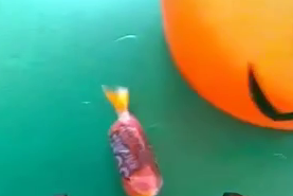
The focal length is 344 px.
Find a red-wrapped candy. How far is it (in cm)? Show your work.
Position in the image: (132, 157)
Opposite edges: (116, 158), (150, 147)
Span in pixels = sqrt((150 - 116)^2 + (158 - 147)^2) = 36 px
Real span ≈ 1.5 cm
Distance from the camera = focal length * real span / span in pixels = 344 * 1.5 / 36 = 14.3 cm
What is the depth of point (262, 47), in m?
0.099
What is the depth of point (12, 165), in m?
0.152
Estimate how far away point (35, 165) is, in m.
0.151
